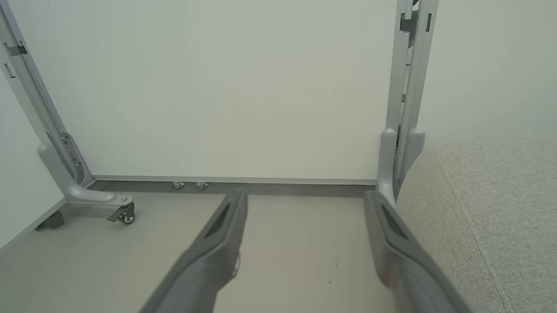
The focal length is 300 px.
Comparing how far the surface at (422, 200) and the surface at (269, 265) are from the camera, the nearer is the surface at (422, 200).
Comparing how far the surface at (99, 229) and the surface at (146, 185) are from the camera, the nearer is the surface at (99, 229).
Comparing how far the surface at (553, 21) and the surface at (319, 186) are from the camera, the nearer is the surface at (553, 21).
